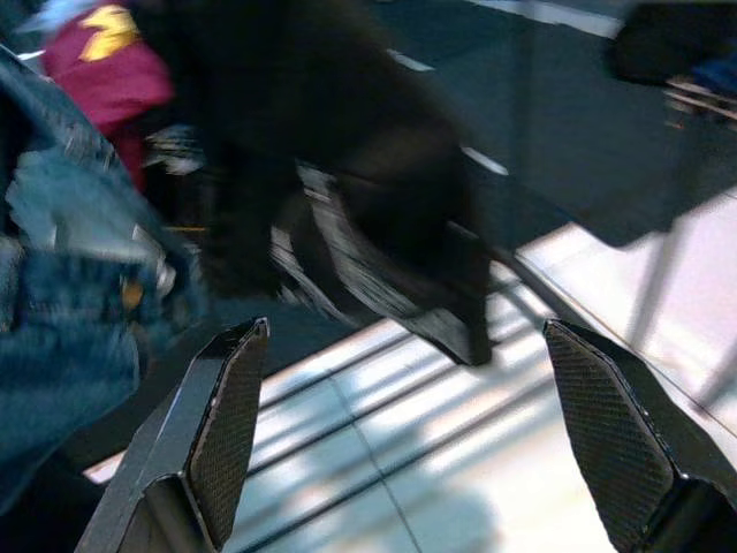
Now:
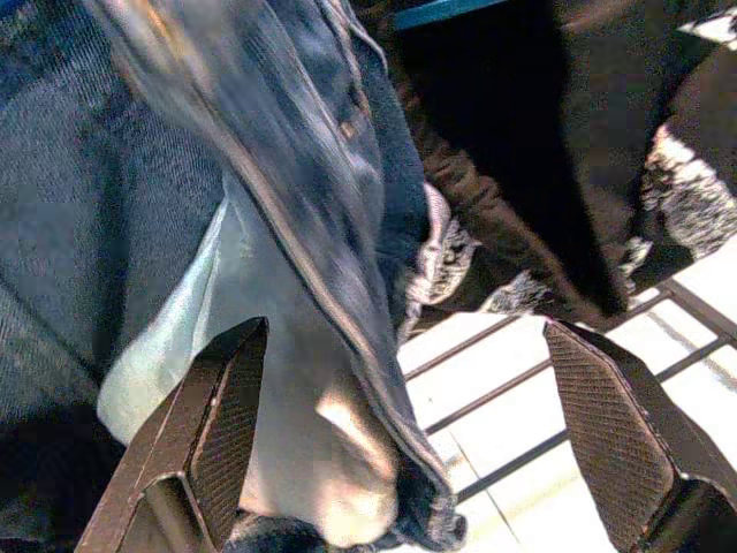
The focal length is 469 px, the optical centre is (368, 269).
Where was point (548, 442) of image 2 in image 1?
[444, 443]
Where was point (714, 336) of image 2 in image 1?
hidden
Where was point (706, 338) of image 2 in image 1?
hidden
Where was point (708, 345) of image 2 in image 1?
hidden
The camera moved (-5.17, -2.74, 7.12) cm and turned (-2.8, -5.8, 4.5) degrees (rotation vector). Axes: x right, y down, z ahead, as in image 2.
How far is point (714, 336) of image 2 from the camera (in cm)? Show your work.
In image 1: hidden, so can't triangulate
Estimated depth ≈ 77.8 cm
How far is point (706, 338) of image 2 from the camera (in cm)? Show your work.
In image 1: hidden, so can't triangulate
Estimated depth ≈ 78.3 cm
